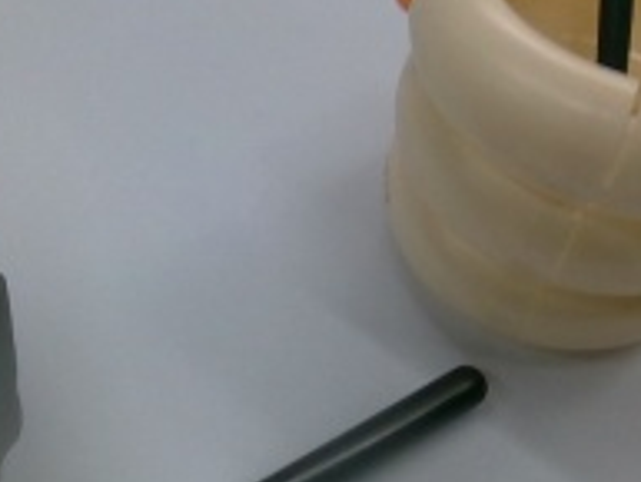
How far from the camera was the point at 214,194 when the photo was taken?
245 millimetres

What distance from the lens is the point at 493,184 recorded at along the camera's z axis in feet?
0.558

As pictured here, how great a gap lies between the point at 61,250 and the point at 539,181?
15.1cm

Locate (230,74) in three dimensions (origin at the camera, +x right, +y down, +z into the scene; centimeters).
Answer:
(-3.5, -6.3, 27.6)

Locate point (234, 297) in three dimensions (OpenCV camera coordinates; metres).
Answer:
(-0.027, 0.018, 0.223)

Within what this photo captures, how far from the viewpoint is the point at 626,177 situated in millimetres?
143

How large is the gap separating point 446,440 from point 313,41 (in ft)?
0.536

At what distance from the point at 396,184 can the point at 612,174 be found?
0.081 meters

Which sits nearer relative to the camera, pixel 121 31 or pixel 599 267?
pixel 599 267

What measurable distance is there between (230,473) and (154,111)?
0.137m

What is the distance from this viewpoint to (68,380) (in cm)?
20.6

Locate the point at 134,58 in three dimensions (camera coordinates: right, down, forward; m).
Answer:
(-0.073, -0.071, 0.280)

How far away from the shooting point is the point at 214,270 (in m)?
0.228

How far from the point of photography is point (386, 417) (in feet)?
0.636

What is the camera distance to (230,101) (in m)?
0.268

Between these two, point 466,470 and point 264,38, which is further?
point 264,38

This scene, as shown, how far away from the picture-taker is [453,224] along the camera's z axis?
0.627 ft

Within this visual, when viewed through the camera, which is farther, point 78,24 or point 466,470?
point 78,24

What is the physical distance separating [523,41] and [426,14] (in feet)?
0.089

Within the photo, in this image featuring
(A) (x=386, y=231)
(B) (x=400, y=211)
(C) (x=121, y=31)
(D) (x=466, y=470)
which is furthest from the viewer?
(C) (x=121, y=31)

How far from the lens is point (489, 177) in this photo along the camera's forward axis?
0.171m

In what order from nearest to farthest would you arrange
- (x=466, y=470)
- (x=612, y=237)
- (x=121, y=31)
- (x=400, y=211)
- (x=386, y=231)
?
1. (x=612, y=237)
2. (x=466, y=470)
3. (x=400, y=211)
4. (x=386, y=231)
5. (x=121, y=31)

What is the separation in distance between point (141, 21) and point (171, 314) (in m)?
0.135
